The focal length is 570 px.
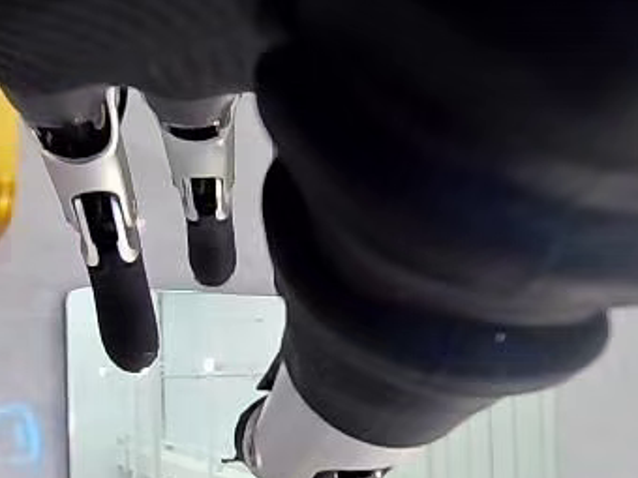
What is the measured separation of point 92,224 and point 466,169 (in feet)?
0.391

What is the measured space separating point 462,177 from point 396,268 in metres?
0.014

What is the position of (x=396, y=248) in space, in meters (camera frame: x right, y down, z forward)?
(0.009, 0.001, 0.063)

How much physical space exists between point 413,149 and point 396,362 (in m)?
0.031

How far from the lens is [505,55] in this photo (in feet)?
0.176

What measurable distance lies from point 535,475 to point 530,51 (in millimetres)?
812

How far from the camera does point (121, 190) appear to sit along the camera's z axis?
149 mm

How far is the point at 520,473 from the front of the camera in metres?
0.729

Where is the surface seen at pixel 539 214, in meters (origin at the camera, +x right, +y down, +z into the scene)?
(0.021, -0.002, 0.056)

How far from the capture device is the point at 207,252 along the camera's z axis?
0.195 meters

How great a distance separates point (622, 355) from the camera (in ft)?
2.680

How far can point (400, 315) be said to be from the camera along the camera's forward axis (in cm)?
7.1

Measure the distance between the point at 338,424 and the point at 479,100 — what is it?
2.59 inches

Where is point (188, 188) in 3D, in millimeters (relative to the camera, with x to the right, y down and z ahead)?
(-39, -15, 173)

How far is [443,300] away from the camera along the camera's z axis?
0.067 metres

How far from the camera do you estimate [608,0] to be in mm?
50

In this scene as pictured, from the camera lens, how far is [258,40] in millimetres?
68
